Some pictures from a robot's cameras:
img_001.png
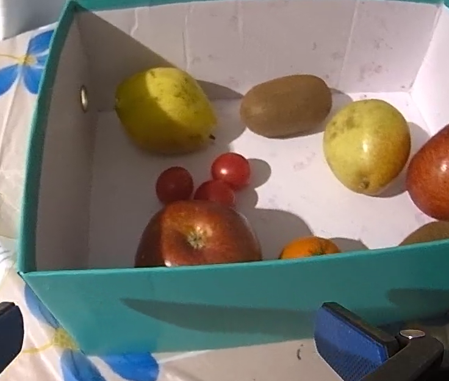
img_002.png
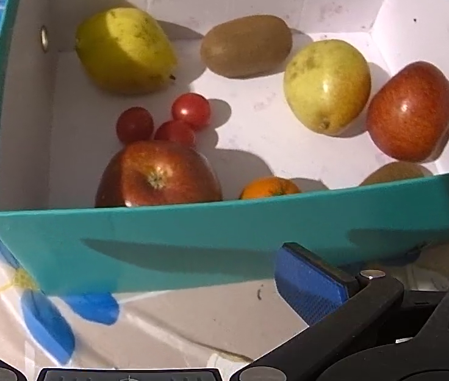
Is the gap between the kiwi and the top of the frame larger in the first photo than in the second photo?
Yes.
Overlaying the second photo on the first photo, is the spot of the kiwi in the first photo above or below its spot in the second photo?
Below.
